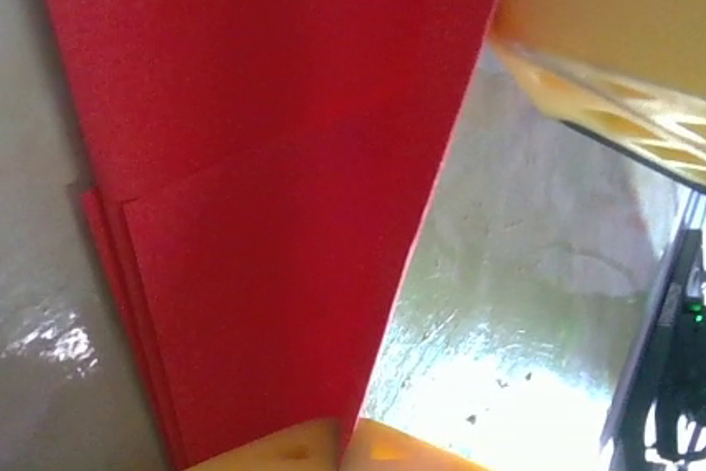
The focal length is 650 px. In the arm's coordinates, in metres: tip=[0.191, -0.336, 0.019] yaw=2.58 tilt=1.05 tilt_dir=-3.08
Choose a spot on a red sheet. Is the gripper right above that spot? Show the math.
Red sheet: at (283, 61)
Spot straight below the gripper: (310, 406)
Error right in the image ≈ -0.008 m
Error up in the image ≈ 0.050 m
Image right, in the arm's axes = (cos(yaw), sin(yaw)) = (cos(2.58), sin(2.58)) = (-0.846, 0.533)
Image up, in the arm's axes = (-sin(yaw), cos(yaw)) = (-0.533, -0.846)
Move = error right × image right + error up × image up = -0.008 × (-0.846, 0.533) + 0.050 × (-0.533, -0.846) = (-0.020, -0.047) m
New position = tip + move = (0.191, -0.336) + (-0.020, -0.047) = (0.171, -0.383) m
Distance to move = √((-0.020)² + (-0.047)²) = 0.051 m
Lined up (within 0.02 m)? 0.051 ≥ 0.02, so no
